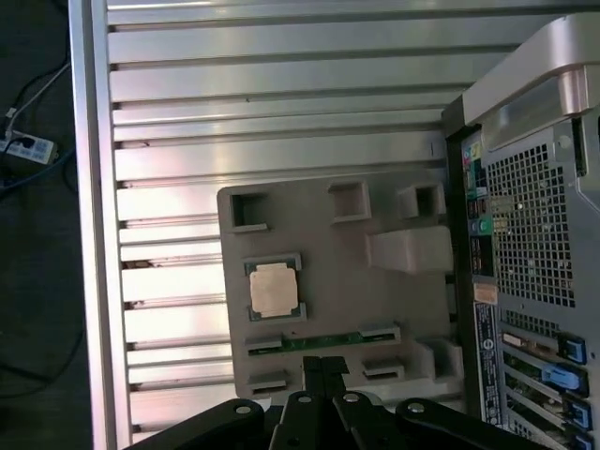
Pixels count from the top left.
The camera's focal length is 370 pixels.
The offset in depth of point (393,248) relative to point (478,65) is -10.4 cm.
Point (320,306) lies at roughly 36.3 cm from the camera.
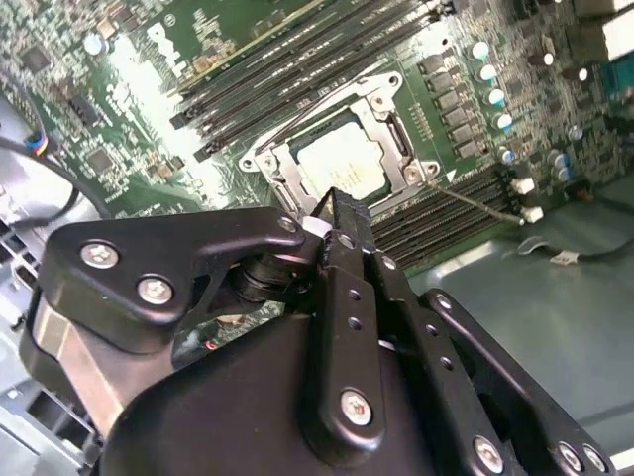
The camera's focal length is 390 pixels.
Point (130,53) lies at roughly 20.8 cm from the camera.
